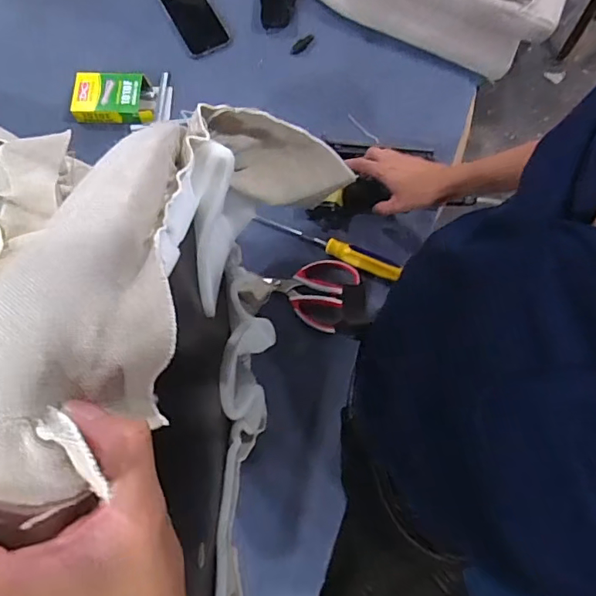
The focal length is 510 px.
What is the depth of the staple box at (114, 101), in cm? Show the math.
Edges: (71, 97), (156, 99)
True size parallel to the image plane ≈ 14.1 cm
Size in pixels = √((156 − 71)² + (99 − 97)²) = 85 px
Distance from the camera = focal length × true size ÷ size in pixels = 510 × 14.1 ÷ 85 = 84.6 cm
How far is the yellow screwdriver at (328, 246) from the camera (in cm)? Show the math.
Edges: (257, 215), (399, 278)
True size parallel to the image plane ≈ 23.0 cm
Size in pixels = √((399 − 257)² + (278 − 215)²) = 155 px
Distance from the camera = focal length × true size ÷ size in pixels = 510 × 23.0 ÷ 155 = 75.7 cm
